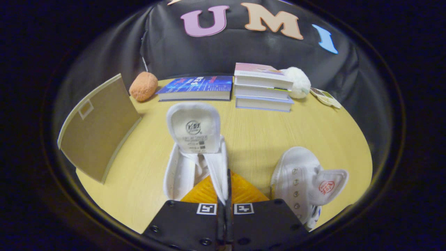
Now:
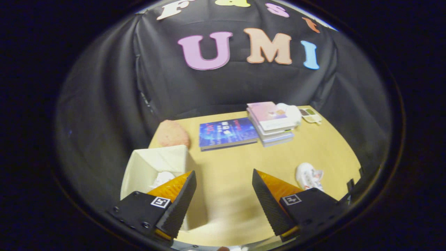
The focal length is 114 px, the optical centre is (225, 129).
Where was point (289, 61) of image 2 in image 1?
[299, 36]
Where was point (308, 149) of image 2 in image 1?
[315, 130]
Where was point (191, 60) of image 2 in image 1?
[189, 29]
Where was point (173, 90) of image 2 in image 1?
[170, 55]
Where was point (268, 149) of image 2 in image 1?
[242, 111]
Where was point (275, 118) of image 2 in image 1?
[262, 72]
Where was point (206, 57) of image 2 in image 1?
[203, 26]
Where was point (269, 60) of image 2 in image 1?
[273, 30]
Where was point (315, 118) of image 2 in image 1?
[332, 101]
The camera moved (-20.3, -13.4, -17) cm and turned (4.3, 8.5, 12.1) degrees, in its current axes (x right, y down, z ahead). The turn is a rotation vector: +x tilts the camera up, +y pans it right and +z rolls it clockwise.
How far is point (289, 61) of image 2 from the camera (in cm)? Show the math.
In image 1: (299, 36)
Lens distortion: too large to triangulate
Depth by eye ≈ 56.7 cm
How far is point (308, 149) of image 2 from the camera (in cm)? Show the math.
In image 1: (315, 130)
Lens distortion: too large to triangulate
Depth by eye ≈ 43.4 cm
